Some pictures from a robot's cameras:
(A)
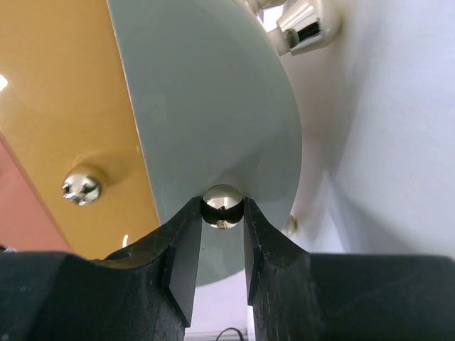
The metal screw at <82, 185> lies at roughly 0.152 m from the camera.
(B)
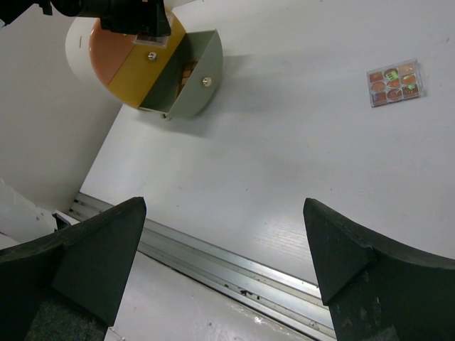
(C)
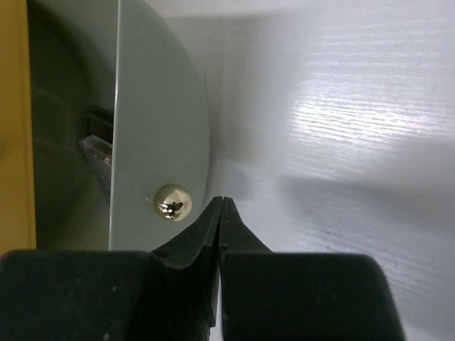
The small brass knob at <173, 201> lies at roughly 0.166 m from the camera.
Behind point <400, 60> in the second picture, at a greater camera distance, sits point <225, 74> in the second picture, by 0.220 m.
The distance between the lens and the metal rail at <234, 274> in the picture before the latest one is 0.452 m.
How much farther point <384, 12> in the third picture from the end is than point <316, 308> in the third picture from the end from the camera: 0.066 m.
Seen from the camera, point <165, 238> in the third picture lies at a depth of 0.179 m.
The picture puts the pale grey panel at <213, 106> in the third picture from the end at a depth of 0.128 m.
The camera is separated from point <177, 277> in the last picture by 0.045 m.
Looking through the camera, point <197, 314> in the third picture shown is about 0.066 m away.
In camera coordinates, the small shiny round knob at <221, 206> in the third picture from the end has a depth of 0.138 m.
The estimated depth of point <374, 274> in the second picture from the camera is 0.075 m.
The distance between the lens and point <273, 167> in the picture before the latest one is 0.486 m.
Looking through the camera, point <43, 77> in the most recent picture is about 0.219 m away.
